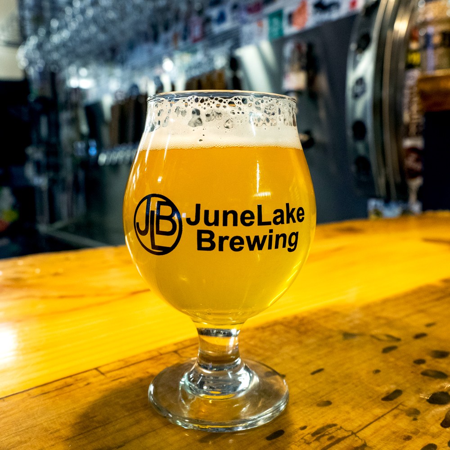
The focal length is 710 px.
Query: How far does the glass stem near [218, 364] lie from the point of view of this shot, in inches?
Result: Roughly 13.1 inches from the viewpoint.
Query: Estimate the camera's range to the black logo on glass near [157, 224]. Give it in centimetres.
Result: Roughly 31.8 centimetres.
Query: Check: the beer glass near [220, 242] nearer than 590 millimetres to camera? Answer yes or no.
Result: Yes
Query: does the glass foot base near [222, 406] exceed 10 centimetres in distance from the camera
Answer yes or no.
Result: Yes
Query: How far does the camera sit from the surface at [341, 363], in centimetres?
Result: Close to 35.1 centimetres.
